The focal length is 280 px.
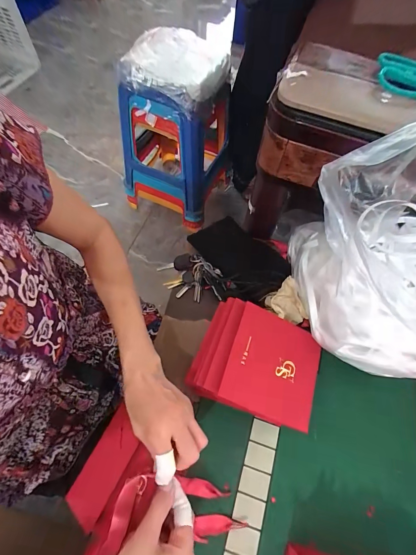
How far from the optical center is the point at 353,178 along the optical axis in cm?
33.3

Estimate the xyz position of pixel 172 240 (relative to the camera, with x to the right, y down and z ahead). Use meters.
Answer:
(-0.155, -0.161, 1.200)

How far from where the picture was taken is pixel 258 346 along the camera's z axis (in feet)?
1.35

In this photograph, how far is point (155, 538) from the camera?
11.02 inches

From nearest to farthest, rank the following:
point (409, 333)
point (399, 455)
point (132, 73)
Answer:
1. point (409, 333)
2. point (399, 455)
3. point (132, 73)

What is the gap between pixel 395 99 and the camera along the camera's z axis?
1.178ft

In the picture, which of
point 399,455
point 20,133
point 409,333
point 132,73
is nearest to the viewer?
point 20,133

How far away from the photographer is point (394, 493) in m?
0.38

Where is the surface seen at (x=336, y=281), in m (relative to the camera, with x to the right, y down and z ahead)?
(0.163, 0.005, 0.354)

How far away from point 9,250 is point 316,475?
0.47 m

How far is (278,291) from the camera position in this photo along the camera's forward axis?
475mm

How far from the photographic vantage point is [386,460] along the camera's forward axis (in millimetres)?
399

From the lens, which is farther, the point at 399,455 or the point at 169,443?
the point at 399,455

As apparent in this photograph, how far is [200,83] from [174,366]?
2.557 ft

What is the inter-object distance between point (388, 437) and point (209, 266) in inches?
14.98

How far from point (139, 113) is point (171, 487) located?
93.4 cm

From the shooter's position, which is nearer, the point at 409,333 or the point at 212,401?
the point at 409,333

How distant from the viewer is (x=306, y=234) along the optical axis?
51.2 centimetres

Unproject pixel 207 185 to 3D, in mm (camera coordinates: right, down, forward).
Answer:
(-1, -351, 1060)

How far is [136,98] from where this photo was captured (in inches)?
32.24

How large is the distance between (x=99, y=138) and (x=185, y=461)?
157.8 cm

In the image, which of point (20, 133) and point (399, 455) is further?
point (399, 455)

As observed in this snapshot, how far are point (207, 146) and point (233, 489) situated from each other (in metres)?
1.12
